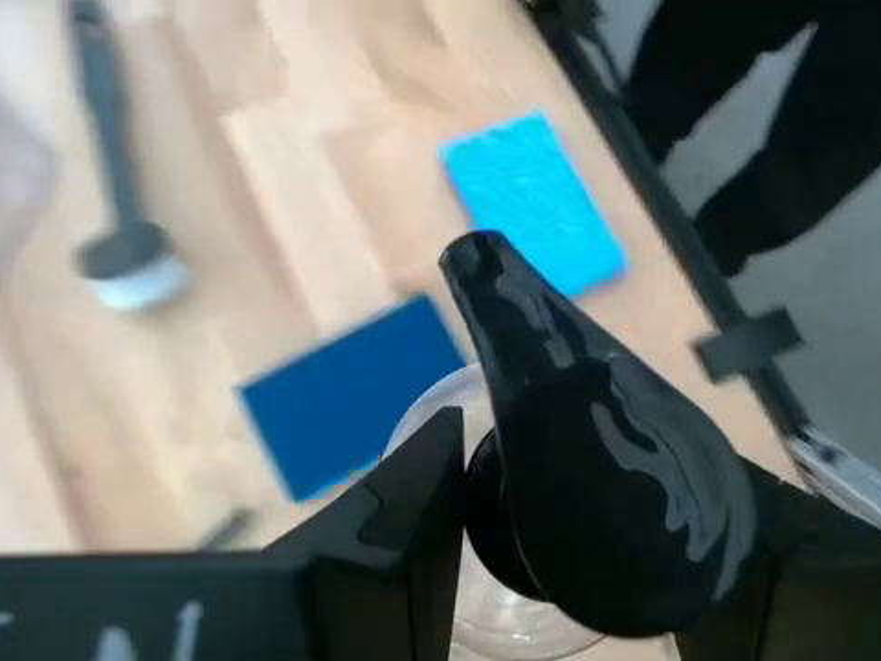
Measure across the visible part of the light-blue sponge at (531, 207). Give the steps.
Real span ≈ 10.8 cm
Opposite edges: (486, 129), (581, 293)
Span in pixels = √((581 − 486)² + (293 − 129)²) = 190 px
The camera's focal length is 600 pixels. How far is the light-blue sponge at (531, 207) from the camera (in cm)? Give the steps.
Distance = focal length × real span ÷ span in pixels = 600 × 10.8 ÷ 190 = 34.1 cm
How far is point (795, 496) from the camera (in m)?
0.07
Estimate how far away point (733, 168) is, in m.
0.39
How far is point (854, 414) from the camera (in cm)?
115.5
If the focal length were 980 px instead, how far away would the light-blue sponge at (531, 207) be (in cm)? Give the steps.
Distance = focal length × real span ÷ span in pixels = 980 × 10.8 ÷ 190 = 55.7 cm
